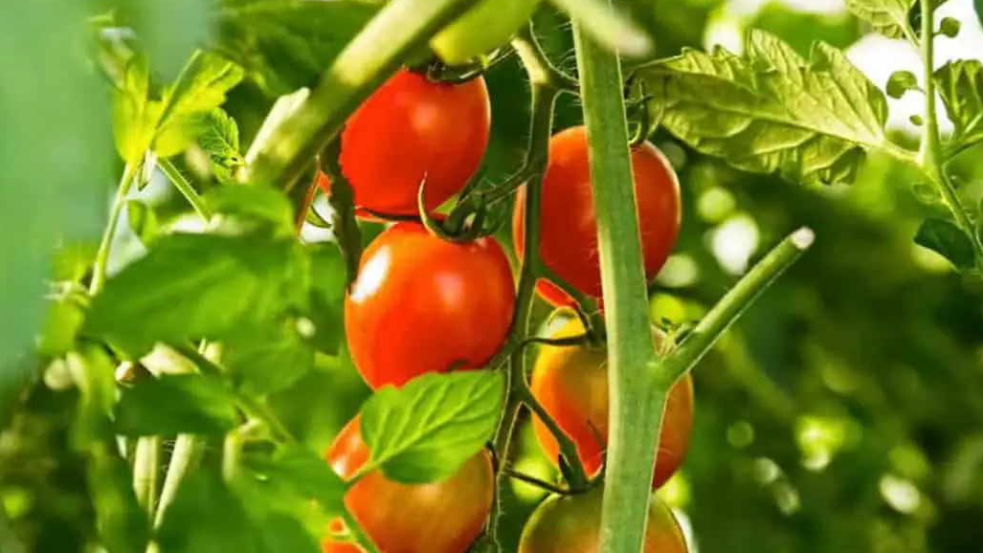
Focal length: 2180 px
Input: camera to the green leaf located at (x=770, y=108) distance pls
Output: about 678 mm
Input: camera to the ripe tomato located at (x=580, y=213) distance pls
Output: about 669 mm
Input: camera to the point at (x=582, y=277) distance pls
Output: about 682 mm
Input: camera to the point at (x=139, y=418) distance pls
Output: about 474 mm
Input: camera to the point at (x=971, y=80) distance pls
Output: about 663 mm
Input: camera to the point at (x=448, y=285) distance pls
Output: about 652 mm
